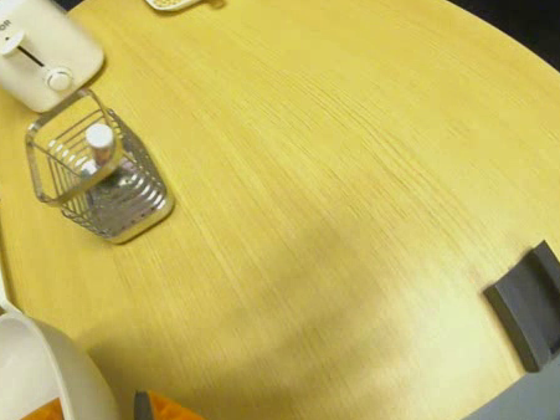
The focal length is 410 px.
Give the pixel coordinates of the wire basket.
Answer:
(102,183)

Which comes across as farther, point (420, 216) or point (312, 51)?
point (312, 51)

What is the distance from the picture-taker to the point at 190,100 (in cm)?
37.0

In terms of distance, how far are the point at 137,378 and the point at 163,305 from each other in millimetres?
69

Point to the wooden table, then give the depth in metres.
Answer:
(361,183), 0.290 metres

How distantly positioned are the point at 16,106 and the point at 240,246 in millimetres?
426

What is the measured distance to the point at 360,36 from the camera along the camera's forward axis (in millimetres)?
345

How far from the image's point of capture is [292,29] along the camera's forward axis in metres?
0.37

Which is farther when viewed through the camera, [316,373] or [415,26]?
[415,26]

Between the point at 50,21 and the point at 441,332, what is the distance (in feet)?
1.53

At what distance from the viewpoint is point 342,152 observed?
0.30 metres

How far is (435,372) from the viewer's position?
8.99 inches

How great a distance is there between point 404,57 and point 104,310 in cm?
35.6

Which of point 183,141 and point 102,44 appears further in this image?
point 102,44

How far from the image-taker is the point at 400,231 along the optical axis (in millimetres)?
270

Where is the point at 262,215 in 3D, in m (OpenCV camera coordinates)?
(-0.013, 0.005, 0.301)

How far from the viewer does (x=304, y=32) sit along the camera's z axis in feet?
1.20

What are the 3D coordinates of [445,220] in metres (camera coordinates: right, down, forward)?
(0.116, 0.006, 0.263)

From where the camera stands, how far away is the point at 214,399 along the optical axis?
0.830 feet
